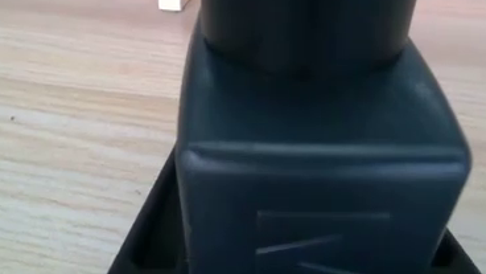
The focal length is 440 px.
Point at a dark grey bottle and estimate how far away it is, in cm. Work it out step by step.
Position in the image: (324, 150)
Endpoints: (180, 121), (457, 123)
Apparent size = √((457 − 180)² + (123 − 121)²) = 277 px
Physical size ≈ 3.8 cm
Depth = focal length × physical size ÷ apparent size = 440 × 3.8 ÷ 277 = 6.0 cm
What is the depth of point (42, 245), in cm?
16.5
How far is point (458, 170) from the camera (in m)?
0.056
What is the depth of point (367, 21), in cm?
6.1
